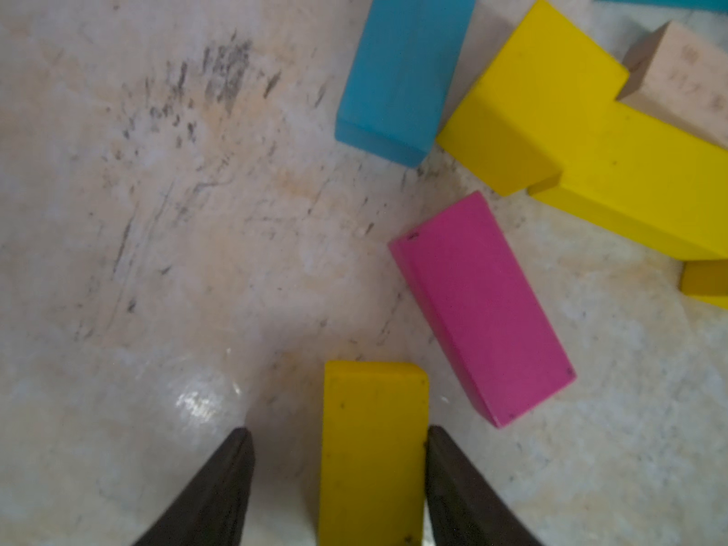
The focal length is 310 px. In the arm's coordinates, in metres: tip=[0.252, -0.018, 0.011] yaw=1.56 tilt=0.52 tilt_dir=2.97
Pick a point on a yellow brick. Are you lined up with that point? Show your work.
Yellow brick: pixel (372, 406)
Where the gripper would land: (337, 443)
Offset right in the image ≈ 0.009 m
Offset up in the image ≈ 0.014 m
Image right, in the arm's axes = (cos(yaw), sin(yaw)) = (cos(1.56), sin(1.56)) = (0.011, 1.000)
Image up, in the arm's axes = (-sin(yaw), cos(yaw)) = (-1.000, 0.011)
Move = offset right × image right + offset up × image up = 0.009 × (0.011, 1.000) + 0.014 × (-1.000, 0.011) = (-0.014, 0.009) m
New position = tip + move = (0.252, -0.018) + (-0.014, 0.009) = (0.238, -0.009) m
Length of the move = √((-0.014)² + 0.009²) = 0.017 m
Lined up (within 0.02 m)? 0.017 < 0.02, so yes
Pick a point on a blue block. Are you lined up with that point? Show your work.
Blue block: pixel (401, 76)
Where the gripper would land: (337, 443)
Offset right in the image ≈ 0.018 m
Offset up in the image ≈ 0.102 m
Image right, in the arm's axes = (cos(yaw), sin(yaw)) = (cos(1.56), sin(1.56)) = (0.011, 1.000)
Image up, in the arm's axes = (-sin(yaw), cos(yaw)) = (-1.000, 0.011)
Move = offset right × image right + offset up × image up = 0.018 × (0.011, 1.000) + 0.102 × (-1.000, 0.011) = (-0.102, 0.019) m
New position = tip + move = (0.252, -0.018) + (-0.102, 0.019) = (0.150, 0.001) m
Length of the move = √((-0.102)² + 0.019²) = 0.104 m
Lined up (within 0.02 m)? 0.104 ≥ 0.02, so no
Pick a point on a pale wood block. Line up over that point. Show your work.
Pale wood block: pixel (700, 88)
Where the gripper would land: (337, 443)
Offset right in the image ≈ 0.112 m
Offset up in the image ≈ 0.102 m
Image right, in the arm's axes = (cos(yaw), sin(yaw)) = (cos(1.56), sin(1.56)) = (0.011, 1.000)
Image up, in the arm's axes = (-sin(yaw), cos(yaw)) = (-1.000, 0.011)
Move = offset right × image right + offset up × image up = 0.112 × (0.011, 1.000) + 0.102 × (-1.000, 0.011) = (-0.101, 0.113) m
New position = tip + move = (0.252, -0.018) + (-0.101, 0.113) = (0.151, 0.095) m
Length of the move = √((-0.101)² + 0.113²) = 0.152 m
Lined up before the move (within 0.02 m)? 0.152 ≥ 0.02, so no
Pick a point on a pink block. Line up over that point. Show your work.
Pink block: pixel (481, 307)
Where the gripper would land: (337, 443)
Offset right in the image ≈ 0.040 m
Offset up in the image ≈ 0.039 m
Image right, in the arm's axes = (cos(yaw), sin(yaw)) = (cos(1.56), sin(1.56)) = (0.011, 1.000)
Image up, in the arm's axes = (-sin(yaw), cos(yaw)) = (-1.000, 0.011)
Move = offset right × image right + offset up × image up = 0.040 × (0.011, 1.000) + 0.039 × (-1.000, 0.011) = (-0.039, 0.040) m
New position = tip + move = (0.252, -0.018) + (-0.039, 0.040) = (0.213, 0.022) m
Length of the move = √((-0.039)² + 0.040²) = 0.056 m
Lined up before the move (within 0.02 m)? 0.056 ≥ 0.02, so no
